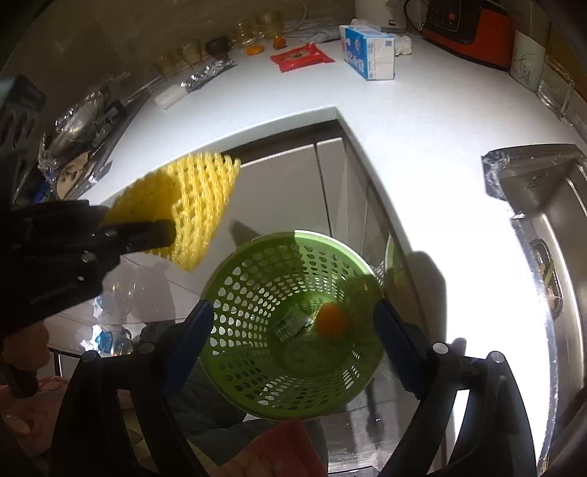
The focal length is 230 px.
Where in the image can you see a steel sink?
(551, 220)

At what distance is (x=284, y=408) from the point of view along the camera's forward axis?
0.246 metres

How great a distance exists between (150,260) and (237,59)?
19.83 inches

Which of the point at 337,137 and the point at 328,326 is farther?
the point at 328,326

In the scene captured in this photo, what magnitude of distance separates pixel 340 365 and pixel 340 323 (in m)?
0.097

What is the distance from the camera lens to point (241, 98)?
26.6 centimetres

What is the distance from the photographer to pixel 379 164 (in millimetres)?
161

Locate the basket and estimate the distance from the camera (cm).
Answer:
(256, 293), 43.4 cm

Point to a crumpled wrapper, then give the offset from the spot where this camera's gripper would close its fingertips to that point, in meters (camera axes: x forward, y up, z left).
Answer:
[293,323], offset (0.374, -0.153, -0.001)

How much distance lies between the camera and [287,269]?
0.416m

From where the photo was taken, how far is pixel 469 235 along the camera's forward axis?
119mm

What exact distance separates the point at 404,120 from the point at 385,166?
0.076 metres

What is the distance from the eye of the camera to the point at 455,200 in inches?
5.23

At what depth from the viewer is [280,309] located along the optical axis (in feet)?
1.690

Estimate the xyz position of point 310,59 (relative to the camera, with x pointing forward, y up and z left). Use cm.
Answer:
(27.7, 29.3, -2.9)

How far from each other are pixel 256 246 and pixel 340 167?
0.564 feet

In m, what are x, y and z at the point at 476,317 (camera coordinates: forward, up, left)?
(0.097, -0.046, -0.111)

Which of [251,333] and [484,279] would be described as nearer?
[484,279]

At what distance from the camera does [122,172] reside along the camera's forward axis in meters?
0.269

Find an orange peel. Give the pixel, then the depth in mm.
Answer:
(330,318), 487 mm

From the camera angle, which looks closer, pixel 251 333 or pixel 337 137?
pixel 337 137

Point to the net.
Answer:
(190,197)
